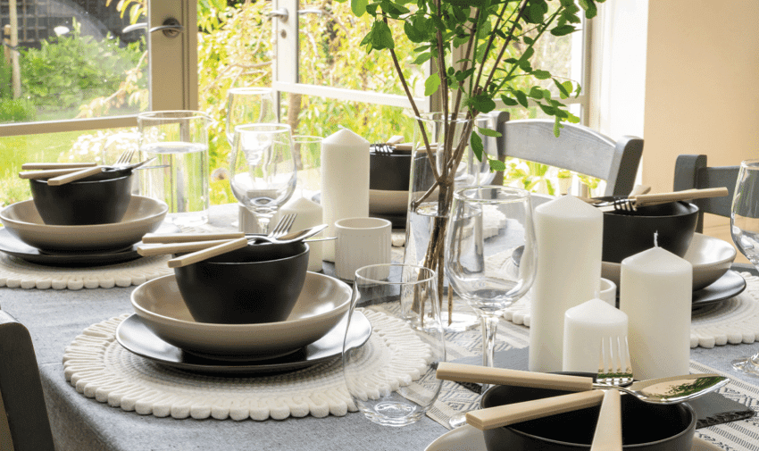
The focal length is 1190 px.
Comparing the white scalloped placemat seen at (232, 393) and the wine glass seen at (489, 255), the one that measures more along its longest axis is the white scalloped placemat.
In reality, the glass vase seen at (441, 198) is 9.6 centimetres wide.
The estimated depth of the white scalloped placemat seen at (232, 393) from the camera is 117.4 centimetres.
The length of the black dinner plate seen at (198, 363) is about 25.1 centimetres.
